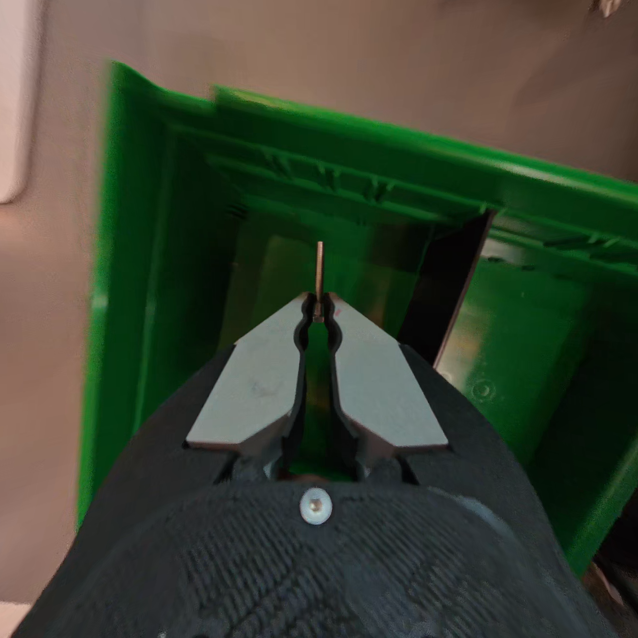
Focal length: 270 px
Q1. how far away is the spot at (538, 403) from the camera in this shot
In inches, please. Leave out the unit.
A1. 8.0

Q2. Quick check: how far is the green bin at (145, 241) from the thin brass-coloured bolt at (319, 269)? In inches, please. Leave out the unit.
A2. 3.2

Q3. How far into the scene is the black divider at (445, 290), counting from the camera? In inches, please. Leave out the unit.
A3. 5.3

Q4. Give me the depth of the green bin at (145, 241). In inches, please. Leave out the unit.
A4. 4.7

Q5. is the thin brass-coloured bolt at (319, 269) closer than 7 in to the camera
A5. Yes.

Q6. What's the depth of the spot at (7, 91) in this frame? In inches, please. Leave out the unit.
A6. 7.2

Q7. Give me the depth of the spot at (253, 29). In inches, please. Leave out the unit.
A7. 6.6

